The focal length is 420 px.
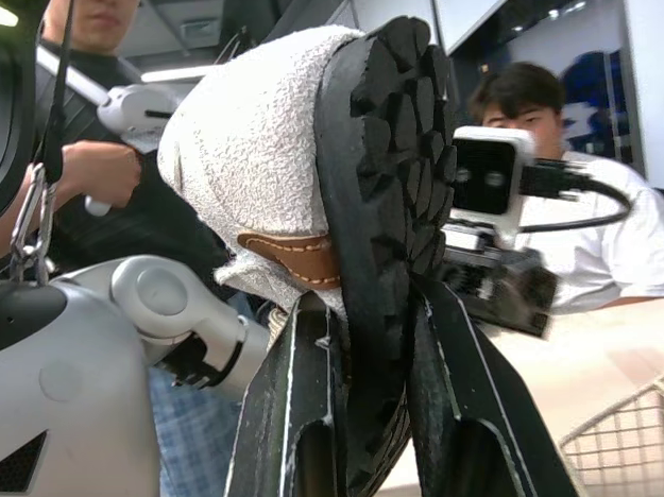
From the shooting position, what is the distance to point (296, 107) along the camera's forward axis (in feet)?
0.239

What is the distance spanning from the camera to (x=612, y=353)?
1.742 feet

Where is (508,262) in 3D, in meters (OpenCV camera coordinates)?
(0.087, 0.007, 0.203)

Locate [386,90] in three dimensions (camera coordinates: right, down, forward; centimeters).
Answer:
(1.0, -3.0, 7.8)

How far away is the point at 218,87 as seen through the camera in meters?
0.083

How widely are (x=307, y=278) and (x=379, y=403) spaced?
0.029 m

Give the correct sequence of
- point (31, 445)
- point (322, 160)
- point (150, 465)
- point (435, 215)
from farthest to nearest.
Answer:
1. point (150, 465)
2. point (31, 445)
3. point (435, 215)
4. point (322, 160)

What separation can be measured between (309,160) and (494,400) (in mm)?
49

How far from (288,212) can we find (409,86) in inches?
1.50

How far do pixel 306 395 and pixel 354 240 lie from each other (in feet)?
0.087

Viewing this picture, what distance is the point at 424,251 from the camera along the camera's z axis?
101 mm

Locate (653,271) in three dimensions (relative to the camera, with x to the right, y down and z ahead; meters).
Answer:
(0.614, 0.044, 0.780)

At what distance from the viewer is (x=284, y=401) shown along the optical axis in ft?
0.198

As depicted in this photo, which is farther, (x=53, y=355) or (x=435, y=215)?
(x=53, y=355)

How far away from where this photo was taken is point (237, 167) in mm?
78

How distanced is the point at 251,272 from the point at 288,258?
0.064 feet

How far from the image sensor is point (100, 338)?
0.716ft

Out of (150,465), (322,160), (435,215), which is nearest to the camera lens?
(322,160)

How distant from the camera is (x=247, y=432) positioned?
62 millimetres

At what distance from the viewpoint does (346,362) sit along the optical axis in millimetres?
80

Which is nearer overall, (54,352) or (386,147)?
(386,147)

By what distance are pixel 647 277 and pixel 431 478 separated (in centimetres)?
93.4

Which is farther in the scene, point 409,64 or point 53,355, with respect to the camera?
point 53,355
